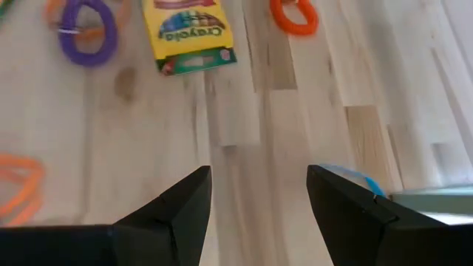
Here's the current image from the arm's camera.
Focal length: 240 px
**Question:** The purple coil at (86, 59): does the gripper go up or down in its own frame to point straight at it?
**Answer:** up

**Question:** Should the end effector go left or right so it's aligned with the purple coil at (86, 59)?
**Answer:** left

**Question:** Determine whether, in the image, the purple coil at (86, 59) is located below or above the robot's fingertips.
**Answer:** above

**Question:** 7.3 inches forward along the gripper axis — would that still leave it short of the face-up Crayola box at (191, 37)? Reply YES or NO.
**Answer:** NO

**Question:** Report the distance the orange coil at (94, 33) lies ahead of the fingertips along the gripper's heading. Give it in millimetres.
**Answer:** 120 millimetres

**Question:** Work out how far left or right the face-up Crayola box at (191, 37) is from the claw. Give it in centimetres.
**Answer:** left by 5.5 centimetres

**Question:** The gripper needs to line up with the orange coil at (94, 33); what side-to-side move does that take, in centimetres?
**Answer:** left by 13.6 centimetres

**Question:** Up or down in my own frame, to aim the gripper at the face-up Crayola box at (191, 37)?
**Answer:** up

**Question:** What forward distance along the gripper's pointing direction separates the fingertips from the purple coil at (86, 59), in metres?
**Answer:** 0.100 metres

